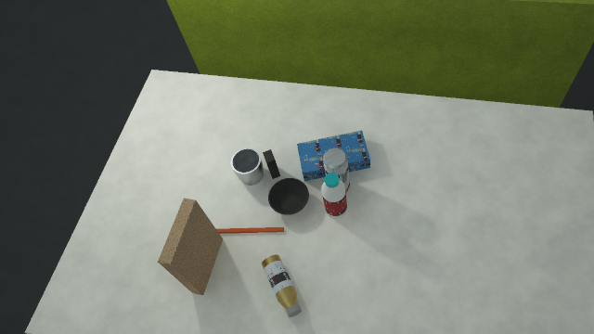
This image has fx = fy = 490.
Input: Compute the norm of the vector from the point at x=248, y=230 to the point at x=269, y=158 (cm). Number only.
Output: 17.6
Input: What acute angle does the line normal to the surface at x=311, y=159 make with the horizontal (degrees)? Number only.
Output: 90
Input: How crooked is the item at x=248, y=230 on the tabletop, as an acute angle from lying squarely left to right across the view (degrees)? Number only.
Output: 2
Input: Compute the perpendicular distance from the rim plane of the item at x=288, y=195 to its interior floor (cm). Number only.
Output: 3.0
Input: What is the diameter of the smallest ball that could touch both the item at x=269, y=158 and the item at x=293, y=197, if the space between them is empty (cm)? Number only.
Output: 3.1
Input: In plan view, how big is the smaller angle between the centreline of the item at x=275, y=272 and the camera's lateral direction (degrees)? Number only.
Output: 65
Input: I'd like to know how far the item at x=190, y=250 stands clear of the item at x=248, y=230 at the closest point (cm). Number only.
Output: 0.8
